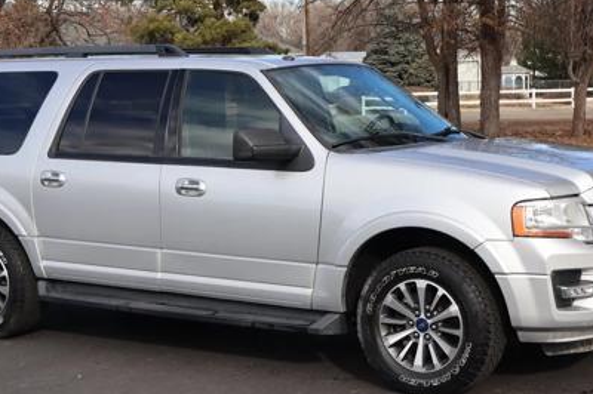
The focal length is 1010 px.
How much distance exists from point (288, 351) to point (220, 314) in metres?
0.75

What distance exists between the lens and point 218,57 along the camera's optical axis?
21.1ft

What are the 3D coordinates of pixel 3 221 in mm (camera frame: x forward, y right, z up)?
(6788, -1984, -166)

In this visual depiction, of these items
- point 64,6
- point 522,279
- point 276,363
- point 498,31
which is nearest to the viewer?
point 522,279

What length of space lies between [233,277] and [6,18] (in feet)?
76.7

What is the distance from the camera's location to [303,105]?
5978mm

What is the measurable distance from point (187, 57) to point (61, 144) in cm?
102

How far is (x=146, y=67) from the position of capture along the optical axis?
6.50m

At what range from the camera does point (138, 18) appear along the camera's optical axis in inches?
1678

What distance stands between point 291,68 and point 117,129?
118 centimetres

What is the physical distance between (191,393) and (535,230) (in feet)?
6.93

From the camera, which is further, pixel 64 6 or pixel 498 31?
pixel 64 6

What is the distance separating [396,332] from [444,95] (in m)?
18.7

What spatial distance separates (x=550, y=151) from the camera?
5950 millimetres

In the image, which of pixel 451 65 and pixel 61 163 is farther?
pixel 451 65

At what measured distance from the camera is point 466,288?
5275 millimetres

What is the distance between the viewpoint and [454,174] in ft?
17.6

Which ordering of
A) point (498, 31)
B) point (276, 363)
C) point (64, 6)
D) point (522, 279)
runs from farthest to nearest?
point (64, 6) → point (498, 31) → point (276, 363) → point (522, 279)

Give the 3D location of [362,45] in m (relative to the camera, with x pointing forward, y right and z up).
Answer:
(24.51, 1.60, 3.70)

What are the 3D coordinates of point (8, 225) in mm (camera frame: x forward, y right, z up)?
(6800, -1957, -196)

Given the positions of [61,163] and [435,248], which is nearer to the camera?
[435,248]

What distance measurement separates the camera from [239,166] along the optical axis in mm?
5899

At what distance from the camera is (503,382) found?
576cm
